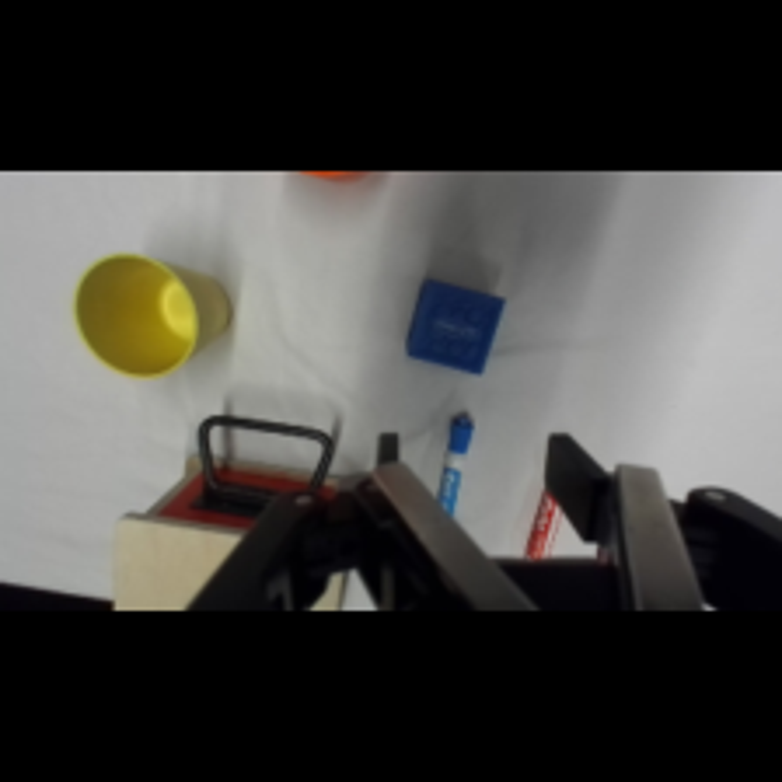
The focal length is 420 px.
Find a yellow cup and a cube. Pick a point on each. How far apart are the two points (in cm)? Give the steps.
Yellow cup: pixel (144, 315), depth: about 32.1 cm
Cube: pixel (455, 326), depth: about 28.3 cm
Offset in the image plane: about 23.1 cm
Depth offset = 32.1 - 28.3 = 3.8 cm
Distance = sqrt(offset in the image plane^2 + depth offset^2) = sqrt(23.1^2 + 3.8^2) = 23.4 cm
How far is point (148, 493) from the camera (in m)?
0.39
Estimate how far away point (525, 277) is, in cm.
32.5
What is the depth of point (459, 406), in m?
0.35
